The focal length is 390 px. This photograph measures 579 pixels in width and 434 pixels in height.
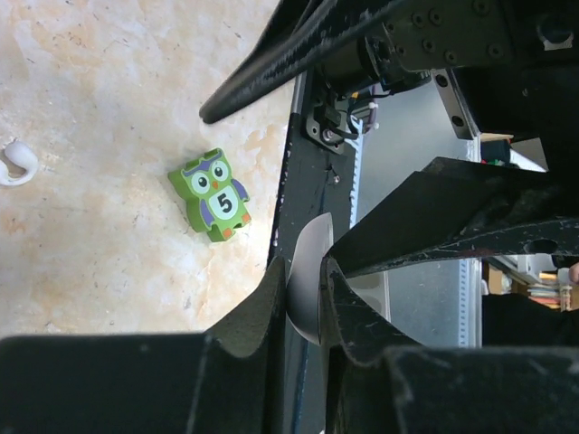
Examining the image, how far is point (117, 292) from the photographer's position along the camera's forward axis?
0.919 ft

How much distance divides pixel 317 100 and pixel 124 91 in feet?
0.742

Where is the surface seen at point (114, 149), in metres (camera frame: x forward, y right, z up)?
(0.290, -0.128, 0.049)

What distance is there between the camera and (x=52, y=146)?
0.855 ft

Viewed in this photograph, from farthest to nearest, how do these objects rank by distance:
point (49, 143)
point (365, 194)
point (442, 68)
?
1. point (365, 194)
2. point (49, 143)
3. point (442, 68)

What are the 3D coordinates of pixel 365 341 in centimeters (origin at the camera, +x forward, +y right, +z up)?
(7.4, 1.5, -2.4)

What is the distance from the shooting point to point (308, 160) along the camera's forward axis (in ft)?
1.458

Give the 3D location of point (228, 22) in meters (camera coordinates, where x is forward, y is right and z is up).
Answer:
(0.383, -0.060, 0.191)

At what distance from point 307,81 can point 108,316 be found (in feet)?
1.046

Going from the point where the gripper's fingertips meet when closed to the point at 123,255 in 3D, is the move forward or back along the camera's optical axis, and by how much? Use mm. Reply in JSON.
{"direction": "forward", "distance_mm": 137}

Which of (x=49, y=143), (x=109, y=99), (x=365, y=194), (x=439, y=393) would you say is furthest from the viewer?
(x=365, y=194)

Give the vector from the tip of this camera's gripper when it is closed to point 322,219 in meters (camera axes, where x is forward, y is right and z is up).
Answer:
(0.009, 0.007, 0.018)

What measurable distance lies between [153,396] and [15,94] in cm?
28.5

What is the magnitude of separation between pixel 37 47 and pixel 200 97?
124 mm

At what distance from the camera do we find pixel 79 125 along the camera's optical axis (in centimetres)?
27.4

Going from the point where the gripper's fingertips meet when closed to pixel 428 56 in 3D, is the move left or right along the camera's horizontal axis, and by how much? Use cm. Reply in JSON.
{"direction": "right", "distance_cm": 4.5}

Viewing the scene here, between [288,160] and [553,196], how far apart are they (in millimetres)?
316

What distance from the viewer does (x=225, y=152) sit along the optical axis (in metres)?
0.364

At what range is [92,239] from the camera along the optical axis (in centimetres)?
27.2

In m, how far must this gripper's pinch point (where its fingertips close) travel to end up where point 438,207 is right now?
0.056

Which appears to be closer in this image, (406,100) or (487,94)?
(487,94)

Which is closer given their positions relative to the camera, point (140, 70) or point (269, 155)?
point (140, 70)

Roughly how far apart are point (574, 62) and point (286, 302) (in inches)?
4.38

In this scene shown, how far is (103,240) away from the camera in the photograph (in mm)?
277

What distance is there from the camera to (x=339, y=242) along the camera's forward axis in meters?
0.163

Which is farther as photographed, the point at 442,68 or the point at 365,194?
the point at 365,194

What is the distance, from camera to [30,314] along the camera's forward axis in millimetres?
242
